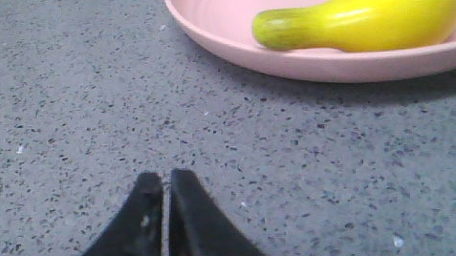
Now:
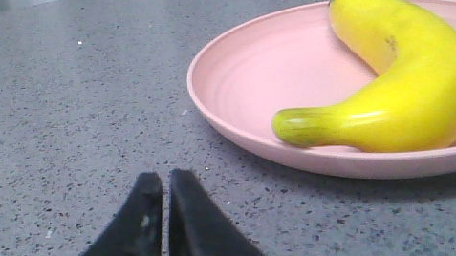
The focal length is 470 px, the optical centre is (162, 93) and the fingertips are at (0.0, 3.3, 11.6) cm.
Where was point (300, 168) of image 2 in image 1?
[281, 76]
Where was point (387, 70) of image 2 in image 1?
out of view
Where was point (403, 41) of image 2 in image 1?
out of view
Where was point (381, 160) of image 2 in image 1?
[366, 60]
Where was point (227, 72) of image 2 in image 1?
out of view
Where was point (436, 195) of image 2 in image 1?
[420, 97]
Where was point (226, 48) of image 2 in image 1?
out of view
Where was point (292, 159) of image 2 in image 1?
[272, 65]
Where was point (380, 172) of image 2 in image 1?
[363, 74]
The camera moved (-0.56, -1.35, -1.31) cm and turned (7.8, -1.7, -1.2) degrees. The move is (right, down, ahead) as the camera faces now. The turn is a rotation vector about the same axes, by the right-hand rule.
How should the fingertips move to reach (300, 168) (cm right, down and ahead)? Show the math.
Match in image 1: (281, 76)
Lens distortion: small
Without the rotation = (281, 76) rotated by (-7.8, 1.7, 1.2) degrees = (296, 143)
Parallax in y = 143 − 168 = -25 px
Pixels from centre = 143 − 93 = 50 px
Depth = (focal length × move down − pixels from centre × move ahead) / parallax = (470 × (-1.35) − 50 × (-1.31)) / (-25) = (-634.5 − (-65.5)) / (-25) = -569 / (-25) = 22.8 cm
Right of the camera = (x − centre x) × depth / focal length = (300 − 162) × 22.8 / 470 = 6.7 cm
Down from the camera = (y − centre y) × depth / focal length = (168 − 93) × 22.8 / 470 = 3.6 cm
From the fingertips = (right, down, depth) − fingertips = (6.7, 3.6, 22.8) − (0.0, 3.3, 11.6) = (6.7, 0.3, 11.2) cm
Between the fingers? no
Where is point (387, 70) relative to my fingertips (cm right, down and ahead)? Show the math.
Match in image 1: out of view, so can't triangulate
Estimated depth ≈ 22.9 cm
Right of the camera = (x − centre x) × depth / focal length = (387 − 162) × 22.9 / 470 = 11.0 cm
Down from the camera = (y − centre y) × depth / focal length = (70 − 93) × 22.9 / 470 = -1.1 cm
From the fingertips = (right, down, depth) − fingertips = (11.0, -1.1, 22.9) − (0.0, 3.3, 11.6) = (11.0, -4.4, 11.3) cm
Between the fingers? no
